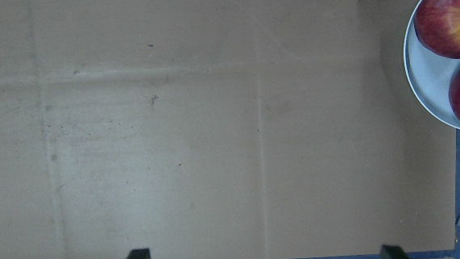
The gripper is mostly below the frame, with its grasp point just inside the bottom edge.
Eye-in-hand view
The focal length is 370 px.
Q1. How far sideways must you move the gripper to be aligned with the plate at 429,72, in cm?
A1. 20.4 centimeters to the right.

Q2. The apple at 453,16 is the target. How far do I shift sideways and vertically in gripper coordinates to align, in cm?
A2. 19.2 centimeters to the right, 13.4 centimeters up.

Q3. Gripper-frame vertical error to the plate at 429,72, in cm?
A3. 8.3 centimeters up.

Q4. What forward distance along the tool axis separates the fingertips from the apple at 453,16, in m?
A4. 0.208 meters.

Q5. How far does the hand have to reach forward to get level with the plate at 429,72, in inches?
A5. 10.6 inches.

